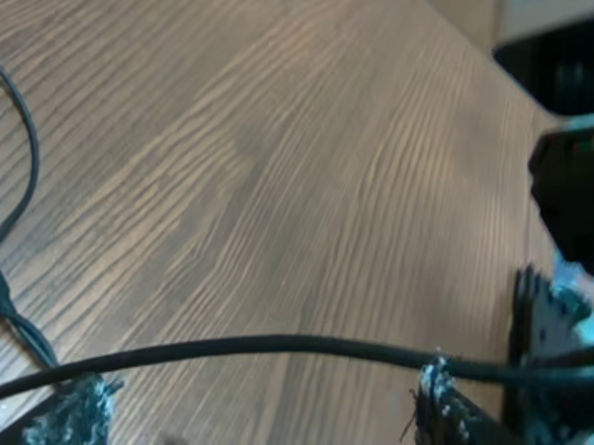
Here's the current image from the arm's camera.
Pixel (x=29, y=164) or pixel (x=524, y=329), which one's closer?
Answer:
pixel (x=29, y=164)
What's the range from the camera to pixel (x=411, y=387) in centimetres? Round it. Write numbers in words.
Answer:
forty-three centimetres
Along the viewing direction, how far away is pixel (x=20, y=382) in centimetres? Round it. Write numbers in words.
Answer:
twenty-seven centimetres
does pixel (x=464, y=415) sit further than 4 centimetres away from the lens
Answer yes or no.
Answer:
yes
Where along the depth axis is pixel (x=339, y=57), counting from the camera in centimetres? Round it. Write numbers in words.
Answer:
sixty-one centimetres
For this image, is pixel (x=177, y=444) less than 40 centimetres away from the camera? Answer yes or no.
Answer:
yes
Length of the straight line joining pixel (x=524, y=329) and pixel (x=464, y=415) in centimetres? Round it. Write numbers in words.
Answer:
forty-nine centimetres
